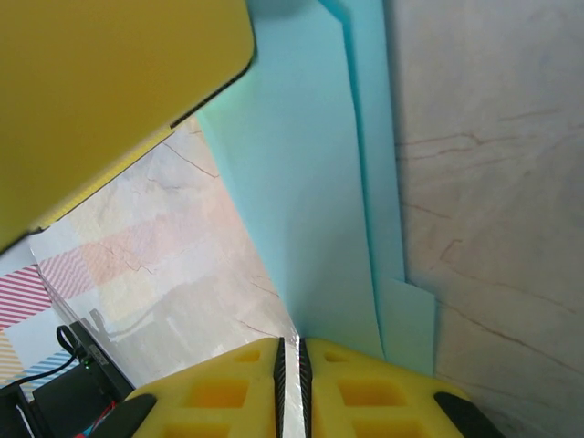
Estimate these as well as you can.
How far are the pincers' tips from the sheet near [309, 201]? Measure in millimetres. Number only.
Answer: 44
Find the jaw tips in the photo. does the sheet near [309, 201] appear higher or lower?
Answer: higher
